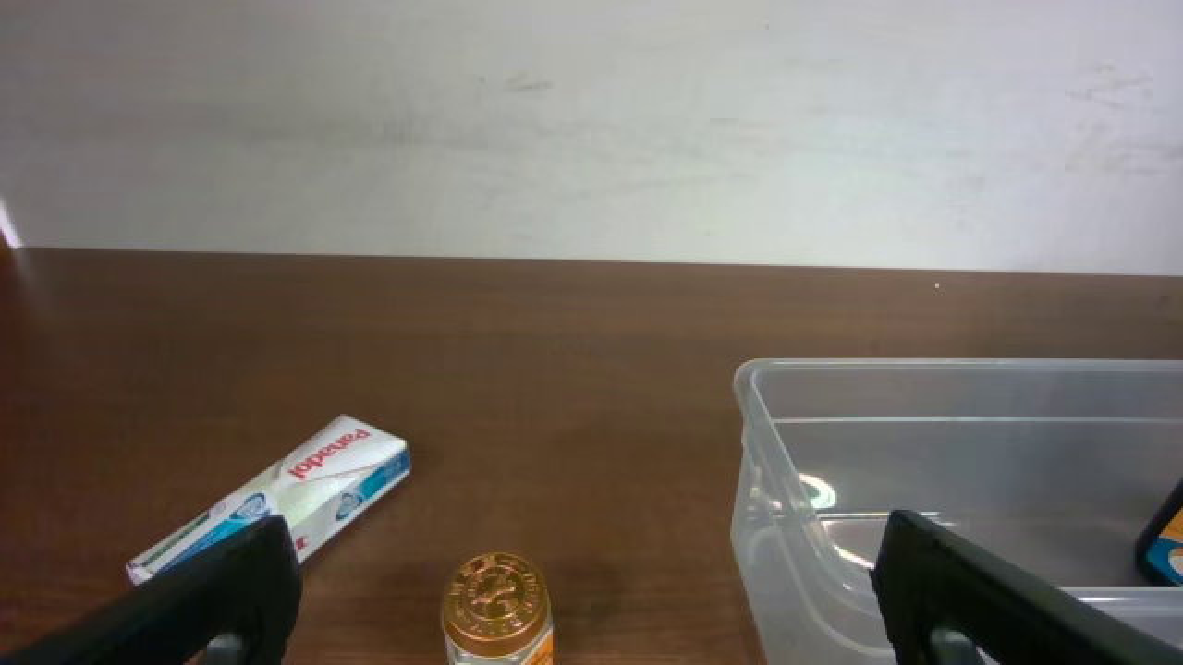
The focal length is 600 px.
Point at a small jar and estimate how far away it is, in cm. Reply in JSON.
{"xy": [500, 628], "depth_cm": 21.5}
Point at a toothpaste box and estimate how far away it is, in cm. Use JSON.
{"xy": [318, 488], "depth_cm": 29.9}
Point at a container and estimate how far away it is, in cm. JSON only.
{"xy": [1024, 449], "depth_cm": 31.4}
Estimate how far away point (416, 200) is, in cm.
61.3
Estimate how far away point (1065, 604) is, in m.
0.065
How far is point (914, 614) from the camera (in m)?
0.085
